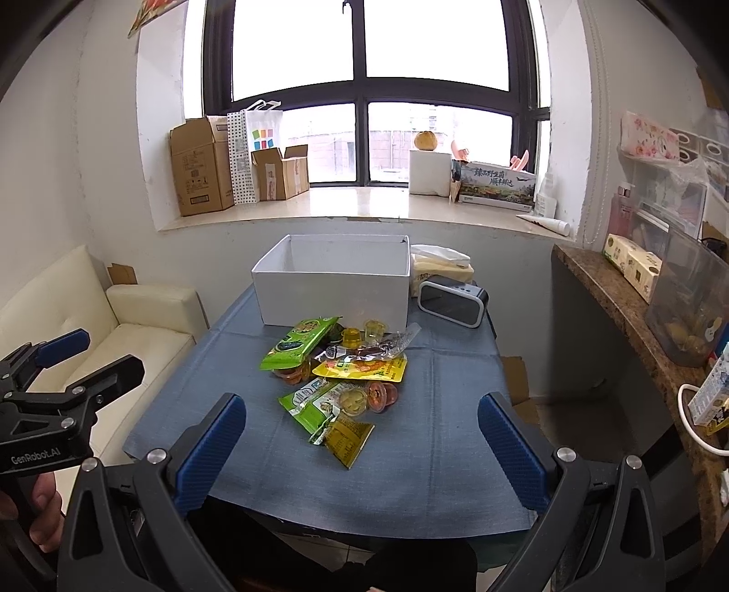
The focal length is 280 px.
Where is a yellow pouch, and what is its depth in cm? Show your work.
Pixel: (391, 370)
Edge pixels: (316, 375), (404, 368)
Size in pixels = √((404 - 316)² + (375 - 368)²) = 88 px
Real size ≈ 12.4 cm
Depth = focal length × real size / size in pixels = 280 × 12.4 / 88 = 39.5 cm
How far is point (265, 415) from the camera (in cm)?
36.3
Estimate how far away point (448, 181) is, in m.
0.932
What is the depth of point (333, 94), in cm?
94.2
